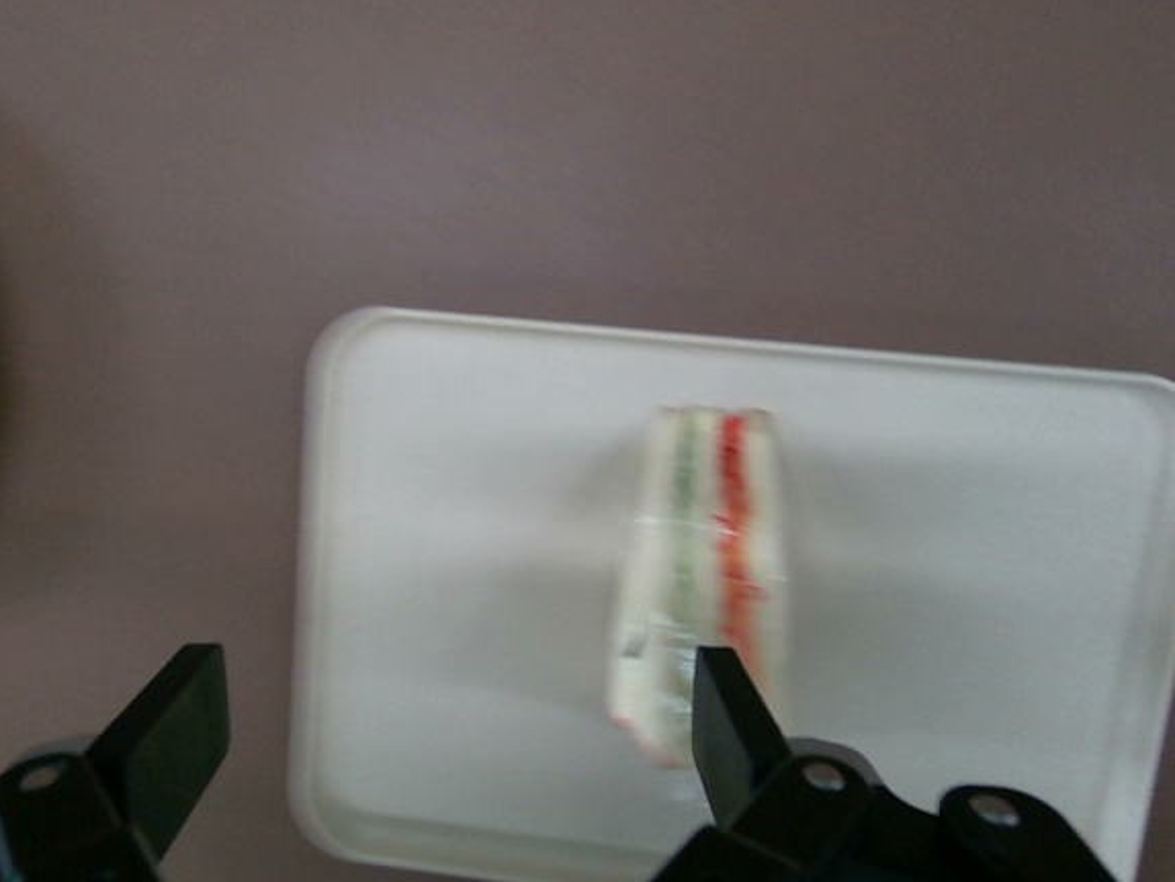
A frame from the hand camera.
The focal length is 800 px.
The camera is 13.8 inches above the table.
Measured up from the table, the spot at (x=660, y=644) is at 1.1 inches.
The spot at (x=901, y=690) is 0.0 inches above the table.
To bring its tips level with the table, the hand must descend 7.7 inches.
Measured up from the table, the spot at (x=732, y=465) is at 0.6 inches.
